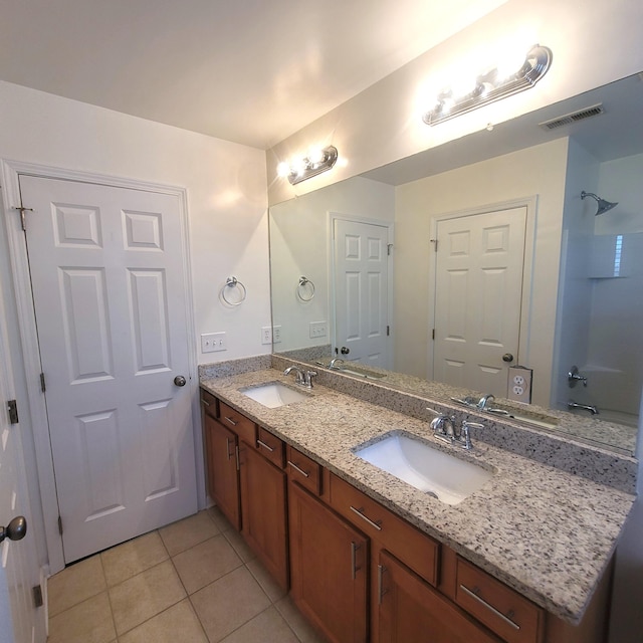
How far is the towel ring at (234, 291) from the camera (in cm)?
223.9
